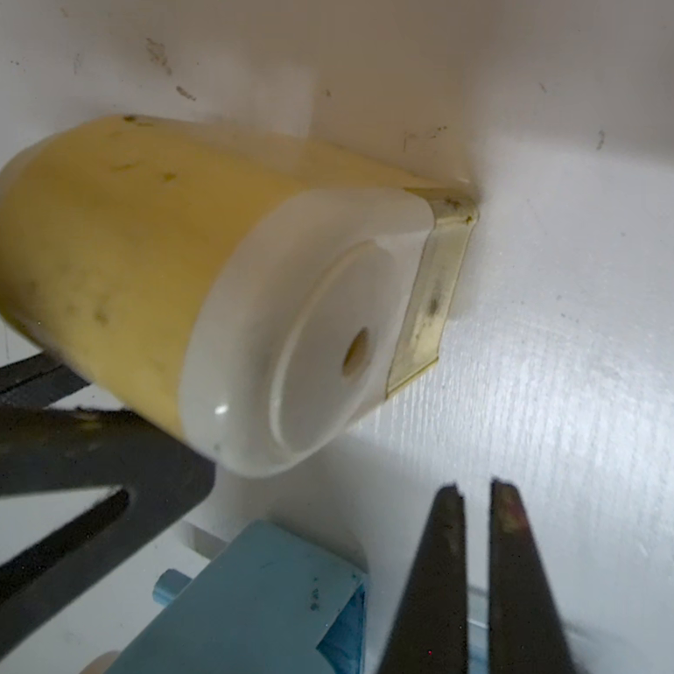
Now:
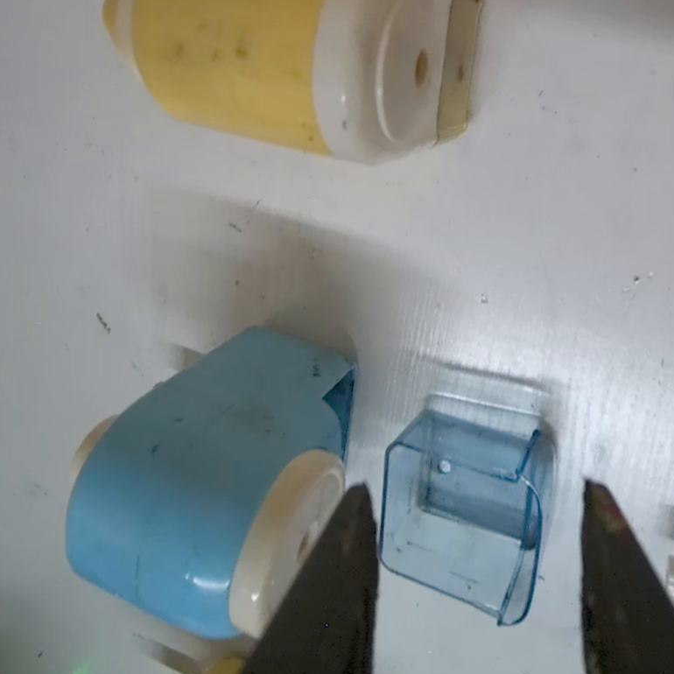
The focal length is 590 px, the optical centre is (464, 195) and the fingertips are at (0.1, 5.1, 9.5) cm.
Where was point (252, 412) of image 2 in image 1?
out of view
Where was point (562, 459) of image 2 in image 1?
out of view
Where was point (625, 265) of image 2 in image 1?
[672, 511]
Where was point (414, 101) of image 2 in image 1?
[338, 393]
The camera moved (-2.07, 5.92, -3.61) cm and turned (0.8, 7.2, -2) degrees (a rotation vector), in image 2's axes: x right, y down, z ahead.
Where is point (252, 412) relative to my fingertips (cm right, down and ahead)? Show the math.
Match in image 1: out of view, so can't triangulate
Estimated depth ≈ 18.8 cm
Right of the camera ≈ -6.8 cm
Down from the camera ≈ 6.5 cm
Offset = (right, down, depth) - fingertips = (-6.8, 6.5, 18.8) - (0.1, 5.1, 9.5) = (-6.9, 1.4, 9.3) cm
Between the fingers? no
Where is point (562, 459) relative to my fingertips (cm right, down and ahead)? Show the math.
Match in image 1: out of view, so can't triangulate
Estimated depth ≈ 21.4 cm
Right of the camera ≈ 3.5 cm
Down from the camera ≈ 8.9 cm
Offset = (right, down, depth) - fingertips = (3.5, 8.9, 21.4) - (0.1, 5.1, 9.5) = (3.4, 3.8, 11.9) cm
Between the fingers? no
